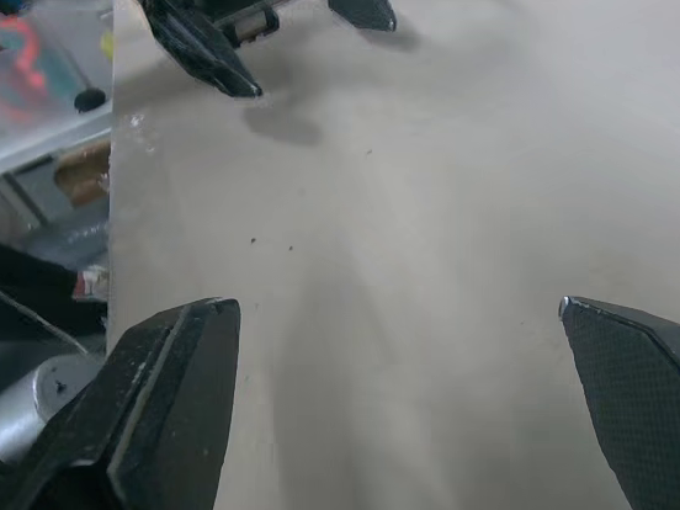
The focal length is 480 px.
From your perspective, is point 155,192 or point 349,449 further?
point 155,192

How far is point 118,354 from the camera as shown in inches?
2.67

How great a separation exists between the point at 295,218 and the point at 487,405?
0.10 metres

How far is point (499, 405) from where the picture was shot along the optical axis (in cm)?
10.2

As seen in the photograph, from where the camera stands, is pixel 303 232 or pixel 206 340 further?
pixel 303 232

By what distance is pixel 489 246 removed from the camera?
13.9 cm

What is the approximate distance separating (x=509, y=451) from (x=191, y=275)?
4.50 inches

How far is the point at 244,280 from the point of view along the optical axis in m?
0.15

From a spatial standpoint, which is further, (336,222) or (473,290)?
(336,222)

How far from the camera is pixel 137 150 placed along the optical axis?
250 mm

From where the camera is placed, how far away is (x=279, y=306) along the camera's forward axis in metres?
0.14

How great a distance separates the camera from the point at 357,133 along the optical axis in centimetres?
20.5

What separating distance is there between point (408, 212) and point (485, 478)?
0.291 ft

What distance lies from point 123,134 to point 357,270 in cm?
19.0

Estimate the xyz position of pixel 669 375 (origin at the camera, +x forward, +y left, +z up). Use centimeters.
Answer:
(6.5, -4.6, -1.7)

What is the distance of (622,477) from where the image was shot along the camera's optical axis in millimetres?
77

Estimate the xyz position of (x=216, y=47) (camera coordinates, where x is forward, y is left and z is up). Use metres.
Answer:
(0.207, 0.053, 0.088)

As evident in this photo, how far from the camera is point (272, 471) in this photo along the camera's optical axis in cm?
10.6

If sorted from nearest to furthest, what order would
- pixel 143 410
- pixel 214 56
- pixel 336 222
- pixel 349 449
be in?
pixel 143 410 < pixel 349 449 < pixel 336 222 < pixel 214 56

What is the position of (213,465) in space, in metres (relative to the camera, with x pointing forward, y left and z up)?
(0.075, 0.020, -0.033)

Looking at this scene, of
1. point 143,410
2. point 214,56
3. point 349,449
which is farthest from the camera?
point 214,56

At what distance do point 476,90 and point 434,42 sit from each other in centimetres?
6.1
